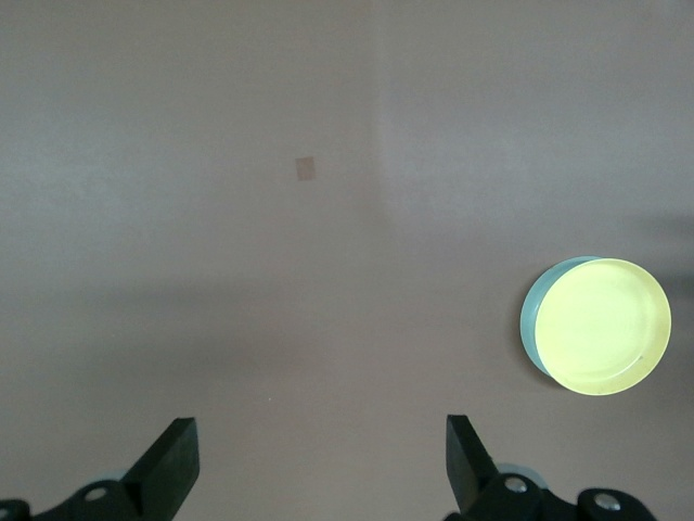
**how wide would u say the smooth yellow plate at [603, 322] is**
Just about 17.7 centimeters.

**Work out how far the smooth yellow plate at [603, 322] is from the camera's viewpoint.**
Around 57.6 centimeters.

